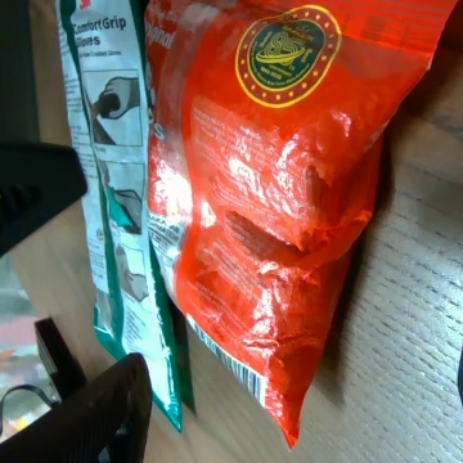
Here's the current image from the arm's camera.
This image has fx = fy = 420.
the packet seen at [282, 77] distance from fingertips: 7 centimeters
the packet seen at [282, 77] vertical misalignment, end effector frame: 6 centimeters up
